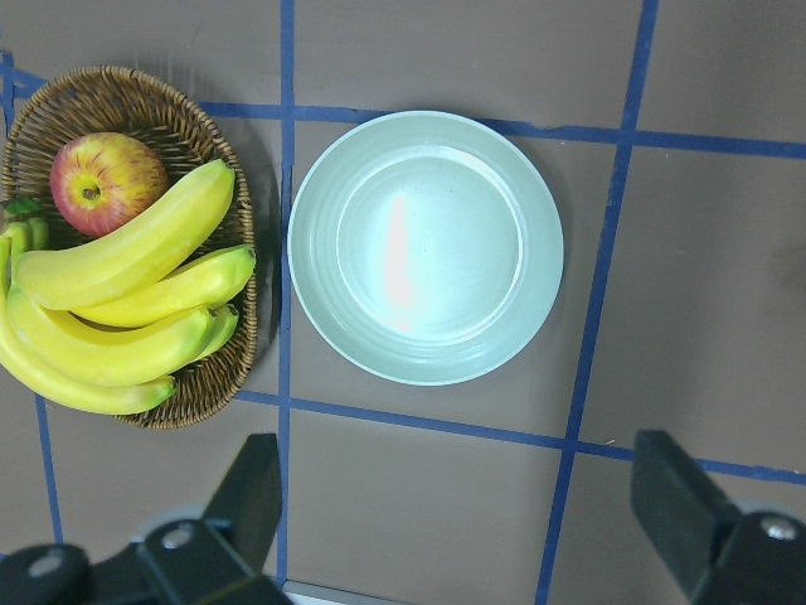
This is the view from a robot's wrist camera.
Tell me the horizontal and vertical moves to align the end effector with the plate @ (426, 246). Measure in millimeters. A rough figure will do.
left 8 millimeters; up 21 millimeters
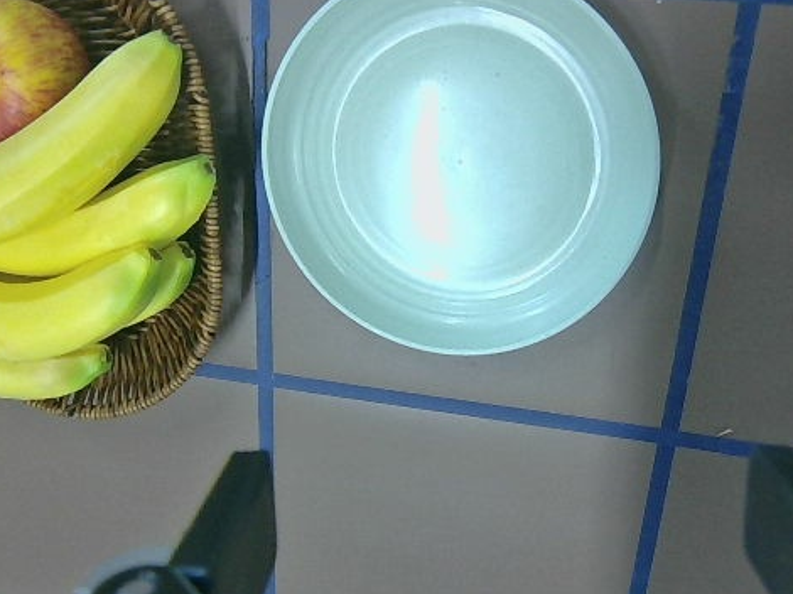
Tell me the horizontal and vertical moves to align the end effector with the plate @ (459, 154). Measure in millimeters. A rough figure will do.
left 13 millimeters; up 47 millimeters
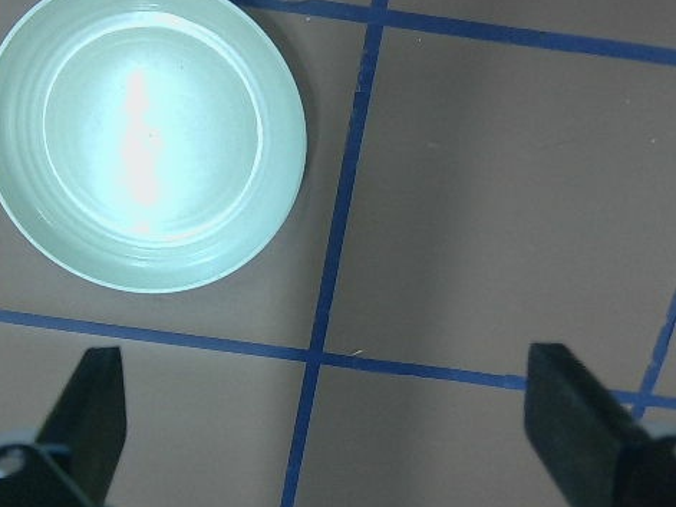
Tell me the horizontal and vertical moves to align the end effector with the pale mint plate @ (141, 129). Measure in millimeters. A rough figure will do.
left 101 millimeters; up 25 millimeters
